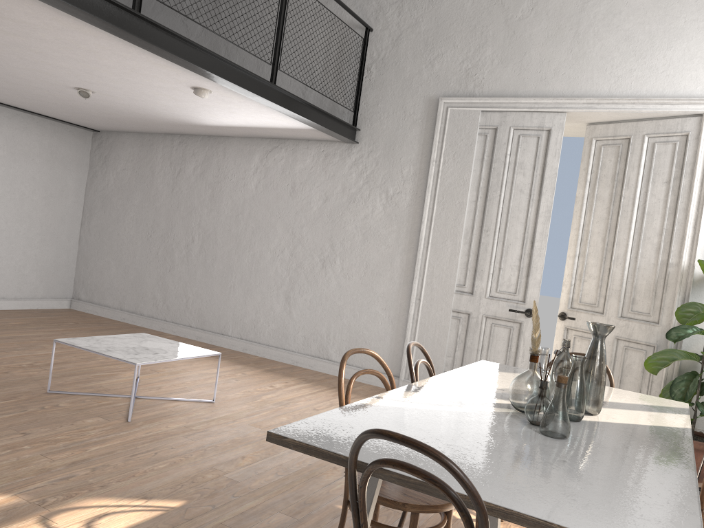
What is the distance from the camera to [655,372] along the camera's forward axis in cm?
485

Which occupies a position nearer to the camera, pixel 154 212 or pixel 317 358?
pixel 317 358

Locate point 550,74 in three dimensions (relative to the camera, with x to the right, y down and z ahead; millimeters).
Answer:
(1795, -1761, 5516)

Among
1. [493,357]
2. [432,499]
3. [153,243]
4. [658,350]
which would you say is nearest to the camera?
[432,499]

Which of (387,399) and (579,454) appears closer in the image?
(579,454)

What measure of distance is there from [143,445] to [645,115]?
15.5 feet

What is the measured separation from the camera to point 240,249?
7.09 meters

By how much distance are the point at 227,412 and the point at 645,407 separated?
2.88 m

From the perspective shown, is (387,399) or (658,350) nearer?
(387,399)

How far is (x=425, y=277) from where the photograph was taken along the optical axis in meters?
6.00

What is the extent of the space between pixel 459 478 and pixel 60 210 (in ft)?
26.3

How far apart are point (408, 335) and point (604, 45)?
3165mm

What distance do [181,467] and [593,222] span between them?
418 cm

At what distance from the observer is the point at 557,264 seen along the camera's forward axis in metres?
45.1

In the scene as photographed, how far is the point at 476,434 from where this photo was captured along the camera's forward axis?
2005 millimetres

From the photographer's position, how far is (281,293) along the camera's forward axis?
6797mm

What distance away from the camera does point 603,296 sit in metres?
5.49

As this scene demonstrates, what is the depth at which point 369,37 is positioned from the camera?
21.0 ft

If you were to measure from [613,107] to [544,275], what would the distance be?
42140 mm

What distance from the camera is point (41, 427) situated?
3696 mm

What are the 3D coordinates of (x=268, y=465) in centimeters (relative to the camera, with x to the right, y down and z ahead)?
(-49, 116, 360)

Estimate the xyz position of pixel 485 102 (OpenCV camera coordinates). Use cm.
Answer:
(126, -158, 578)

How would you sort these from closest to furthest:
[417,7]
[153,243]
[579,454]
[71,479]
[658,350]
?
1. [579,454]
2. [71,479]
3. [658,350]
4. [417,7]
5. [153,243]
